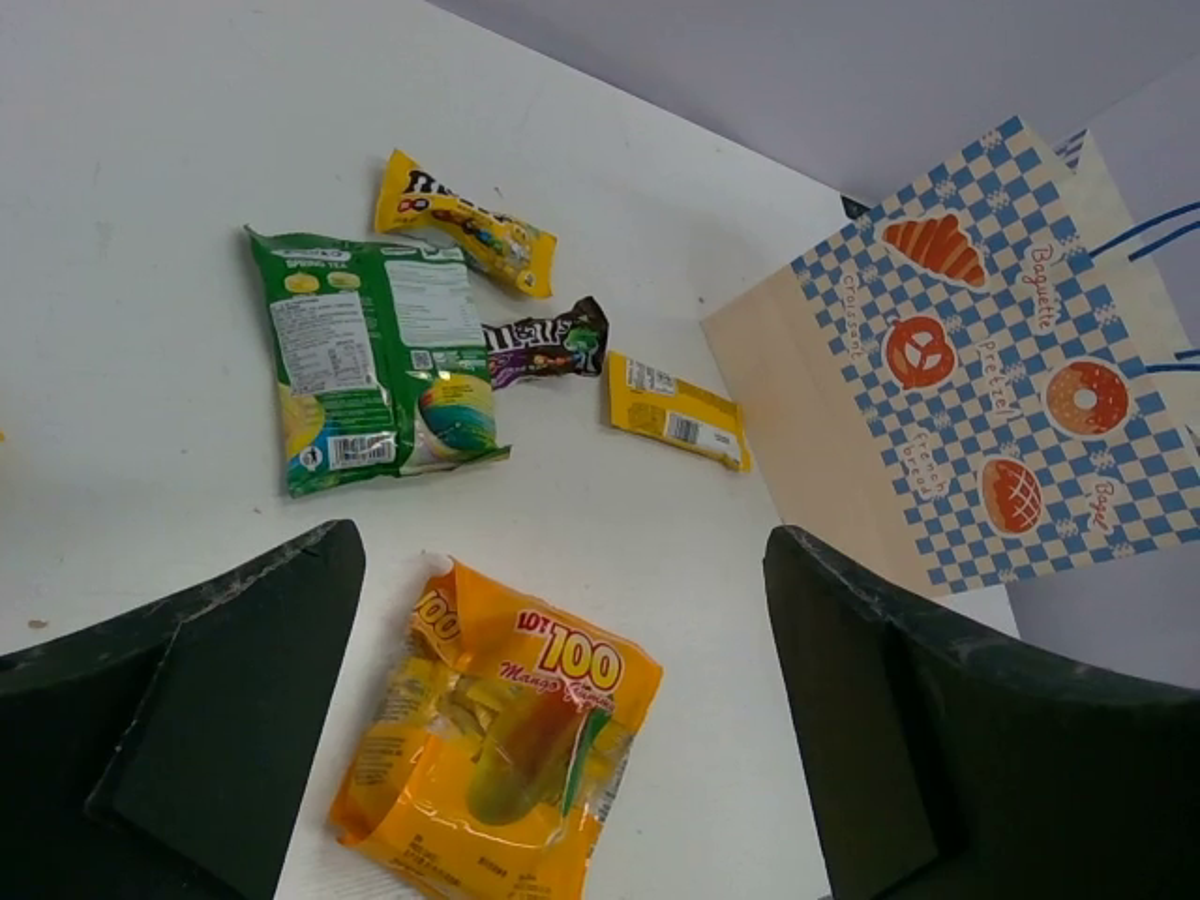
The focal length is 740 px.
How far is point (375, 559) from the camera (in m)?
0.418
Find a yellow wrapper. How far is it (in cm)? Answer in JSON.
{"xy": [507, 248], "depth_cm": 50.6}
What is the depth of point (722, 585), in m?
0.564
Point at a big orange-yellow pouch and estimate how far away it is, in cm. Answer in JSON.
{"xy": [480, 782], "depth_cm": 35.0}
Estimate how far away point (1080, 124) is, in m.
0.831
